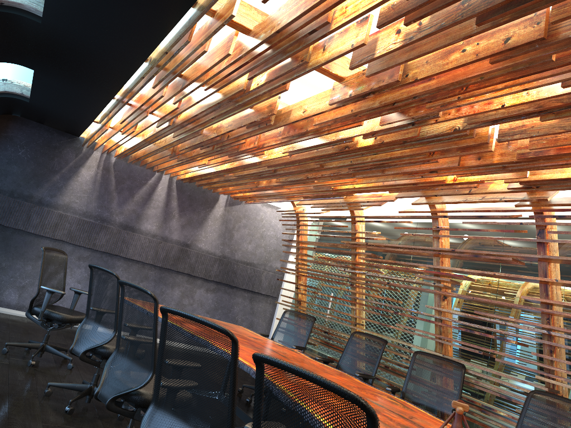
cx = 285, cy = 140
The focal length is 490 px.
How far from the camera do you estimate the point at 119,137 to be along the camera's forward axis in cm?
747

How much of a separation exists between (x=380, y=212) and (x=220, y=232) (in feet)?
10.6

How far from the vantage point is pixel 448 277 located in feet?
18.5

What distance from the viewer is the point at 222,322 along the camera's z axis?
6.98m

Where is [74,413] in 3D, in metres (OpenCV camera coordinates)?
(-1.84, 2.38, 4.27)

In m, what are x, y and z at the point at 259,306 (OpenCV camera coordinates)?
(-0.54, 3.37, 9.93)

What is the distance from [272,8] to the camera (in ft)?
13.1

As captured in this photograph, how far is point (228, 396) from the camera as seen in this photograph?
2319 millimetres

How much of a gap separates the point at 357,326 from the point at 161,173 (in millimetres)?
4572

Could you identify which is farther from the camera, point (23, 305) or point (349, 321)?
point (23, 305)

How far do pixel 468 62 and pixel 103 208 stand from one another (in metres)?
7.55

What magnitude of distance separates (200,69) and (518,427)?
13.1ft

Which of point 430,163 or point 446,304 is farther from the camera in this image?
point 446,304

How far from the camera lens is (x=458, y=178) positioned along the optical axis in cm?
494

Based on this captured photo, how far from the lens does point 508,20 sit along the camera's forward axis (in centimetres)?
233

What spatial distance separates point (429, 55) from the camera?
10.2ft

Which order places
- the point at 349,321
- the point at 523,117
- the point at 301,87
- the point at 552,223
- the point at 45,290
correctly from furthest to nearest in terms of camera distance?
the point at 349,321, the point at 45,290, the point at 301,87, the point at 552,223, the point at 523,117

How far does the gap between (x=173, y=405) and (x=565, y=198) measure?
3.83m

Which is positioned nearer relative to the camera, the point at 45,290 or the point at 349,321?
the point at 45,290

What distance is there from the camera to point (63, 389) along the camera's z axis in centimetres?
484

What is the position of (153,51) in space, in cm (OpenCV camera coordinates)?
(-111, -75, 410)

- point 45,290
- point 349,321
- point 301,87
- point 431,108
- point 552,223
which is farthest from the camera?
point 349,321

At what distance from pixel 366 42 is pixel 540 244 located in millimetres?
3164
